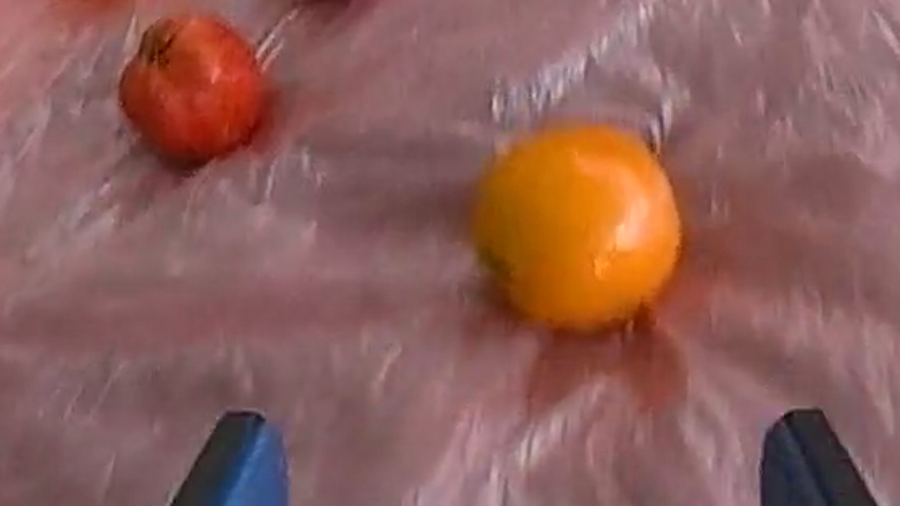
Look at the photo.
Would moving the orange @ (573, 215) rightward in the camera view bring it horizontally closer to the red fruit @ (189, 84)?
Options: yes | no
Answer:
no
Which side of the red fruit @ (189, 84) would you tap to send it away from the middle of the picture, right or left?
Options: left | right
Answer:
right
